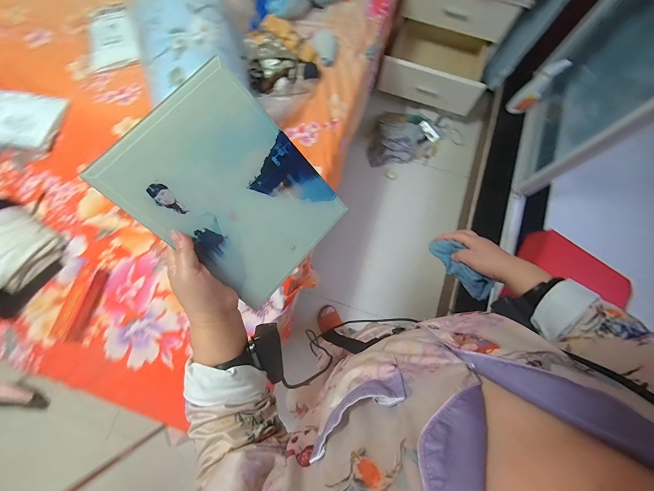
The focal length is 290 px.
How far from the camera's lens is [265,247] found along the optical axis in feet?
1.253

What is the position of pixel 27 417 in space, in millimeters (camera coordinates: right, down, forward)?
(-1294, 745, 1241)

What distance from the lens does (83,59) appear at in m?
1.002

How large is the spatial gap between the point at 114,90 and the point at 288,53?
59.2 centimetres

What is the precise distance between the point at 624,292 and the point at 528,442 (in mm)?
1406

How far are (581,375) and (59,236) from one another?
1.179m

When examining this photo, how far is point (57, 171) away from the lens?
0.905 m

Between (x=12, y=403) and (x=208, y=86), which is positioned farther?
(x=12, y=403)

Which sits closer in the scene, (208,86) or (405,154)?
(208,86)

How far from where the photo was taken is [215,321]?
0.325 m

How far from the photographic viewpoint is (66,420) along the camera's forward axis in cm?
127.0

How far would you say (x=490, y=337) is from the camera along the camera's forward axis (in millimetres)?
282

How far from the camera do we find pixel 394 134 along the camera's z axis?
141.6 cm

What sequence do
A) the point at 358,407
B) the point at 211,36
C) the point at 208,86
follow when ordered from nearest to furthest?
the point at 358,407 < the point at 208,86 < the point at 211,36

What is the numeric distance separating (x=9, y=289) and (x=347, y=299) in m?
1.112

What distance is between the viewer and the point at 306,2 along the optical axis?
993 mm

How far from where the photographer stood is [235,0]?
904mm

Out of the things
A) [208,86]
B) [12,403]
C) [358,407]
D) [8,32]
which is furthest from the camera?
[12,403]

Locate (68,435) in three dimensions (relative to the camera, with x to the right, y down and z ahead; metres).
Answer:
(-1.131, 0.833, 1.256)

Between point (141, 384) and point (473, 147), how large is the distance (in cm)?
169.0

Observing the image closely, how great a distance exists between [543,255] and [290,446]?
1.335m

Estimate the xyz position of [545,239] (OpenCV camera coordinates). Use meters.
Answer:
(0.897, -0.025, 1.177)

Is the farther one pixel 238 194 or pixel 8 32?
pixel 8 32
